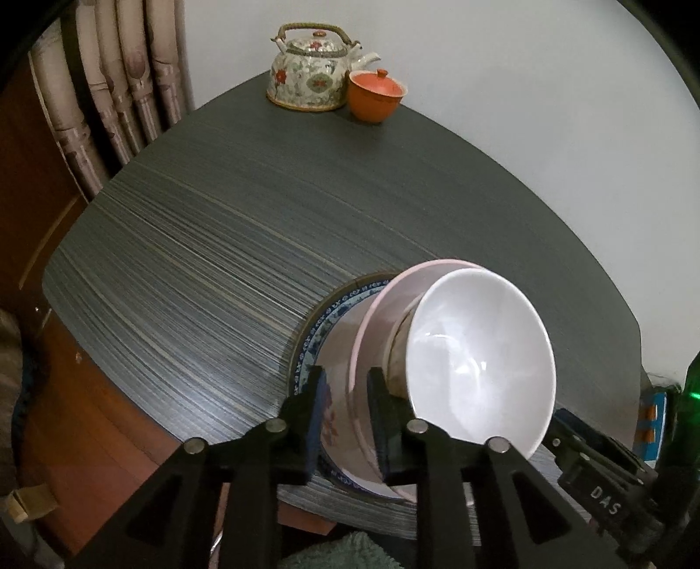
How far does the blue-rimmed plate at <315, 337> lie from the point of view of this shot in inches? 7.6 inches
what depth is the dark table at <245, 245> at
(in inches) 9.2 inches
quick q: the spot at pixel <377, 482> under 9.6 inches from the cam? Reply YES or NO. YES
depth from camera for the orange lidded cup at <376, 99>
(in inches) 11.4 inches
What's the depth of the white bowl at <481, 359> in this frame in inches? 6.4 inches
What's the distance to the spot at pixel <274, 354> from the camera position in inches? 8.2 inches
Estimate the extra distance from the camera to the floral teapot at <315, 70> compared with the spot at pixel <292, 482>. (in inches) 7.8 inches
